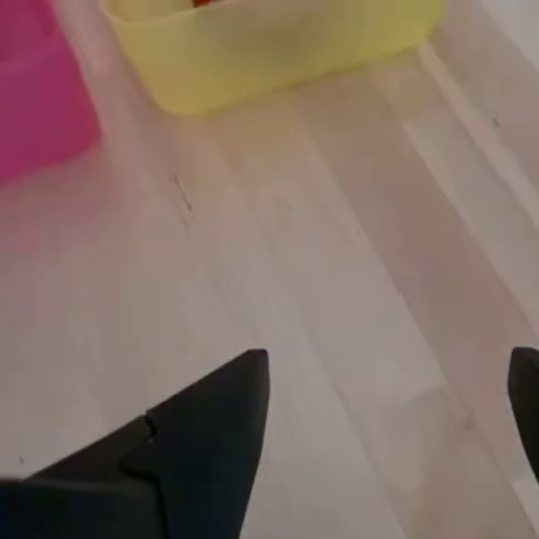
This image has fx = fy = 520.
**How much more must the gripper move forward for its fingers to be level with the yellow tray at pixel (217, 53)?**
about 17.4 cm

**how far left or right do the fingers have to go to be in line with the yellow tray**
left 7.4 cm

